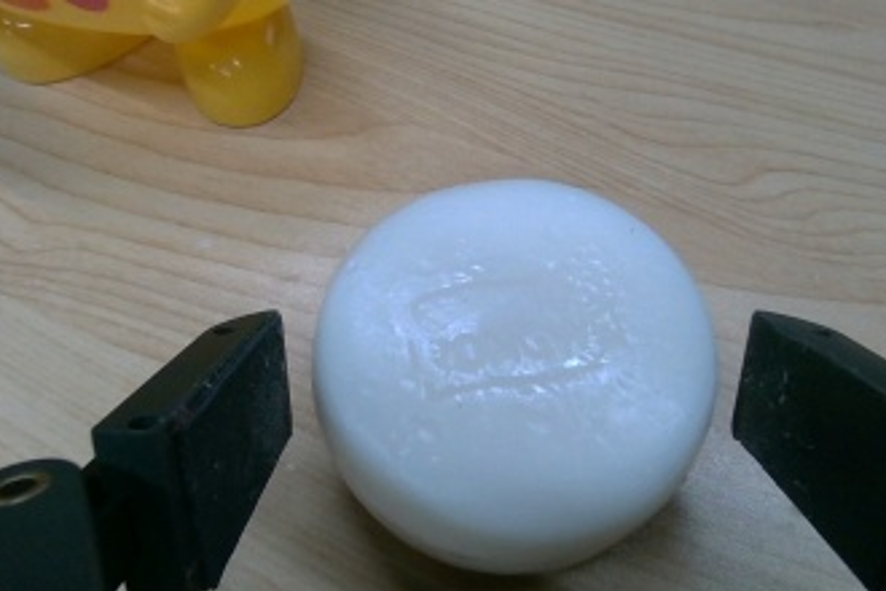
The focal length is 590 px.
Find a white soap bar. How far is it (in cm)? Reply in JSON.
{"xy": [514, 369], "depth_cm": 8.7}
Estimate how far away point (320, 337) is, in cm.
9.3
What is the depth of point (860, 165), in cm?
15.5
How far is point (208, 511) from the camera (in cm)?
6.8
